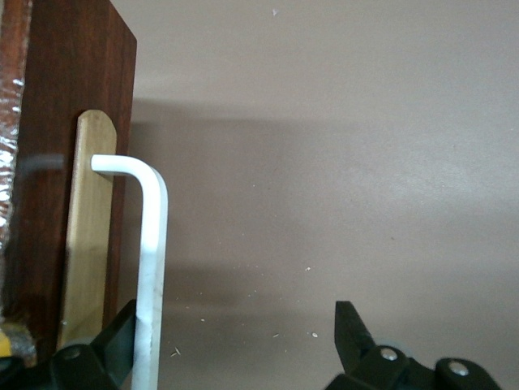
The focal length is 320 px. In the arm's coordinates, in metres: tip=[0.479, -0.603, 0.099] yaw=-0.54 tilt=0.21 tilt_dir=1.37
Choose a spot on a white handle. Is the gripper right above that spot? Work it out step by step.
White handle: at (144, 378)
Where the gripper would land: (259, 285)
Error right in the image: about -0.037 m
Error up in the image: about -0.016 m
Image right, in the arm's axes = (cos(yaw), sin(yaw)) = (cos(-0.54), sin(-0.54)) = (0.858, -0.514)
Image up, in the arm's axes = (-sin(yaw), cos(yaw)) = (0.514, 0.858)
Move = error right * image right + error up * image up = -0.037 * (0.858, -0.514) + (-0.016) * (0.514, 0.858) = (-0.040, 0.005) m
Target = tip + move = (0.479, -0.603) + (-0.040, 0.005) = (0.439, -0.598) m
Distance to move = sqrt((-0.040)^2 + 0.005^2) = 0.040 m
Lined up (within 0.02 m)? 0.040 >= 0.02, so no
